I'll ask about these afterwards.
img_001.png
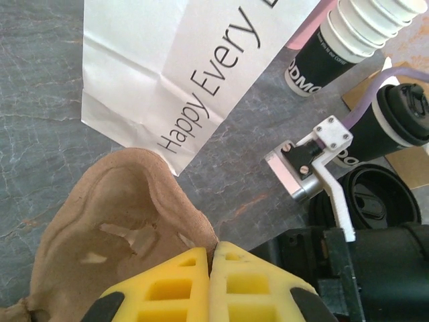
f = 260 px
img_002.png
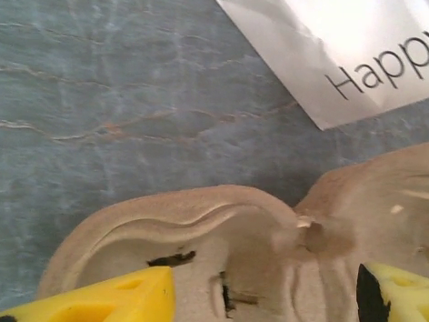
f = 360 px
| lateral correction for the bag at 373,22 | Right: 2 inches |
